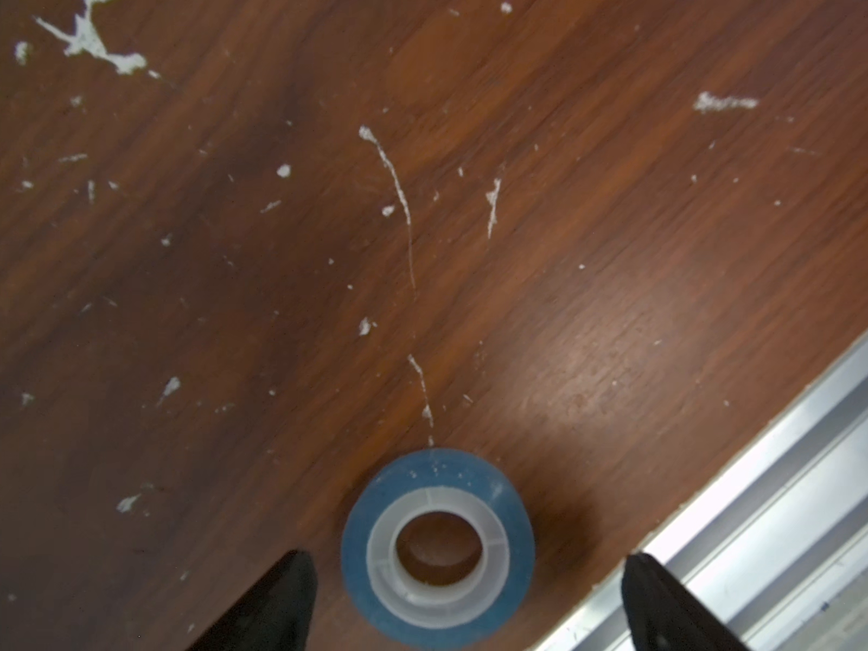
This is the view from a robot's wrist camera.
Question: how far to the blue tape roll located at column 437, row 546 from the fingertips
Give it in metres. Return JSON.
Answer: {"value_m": 0.016}

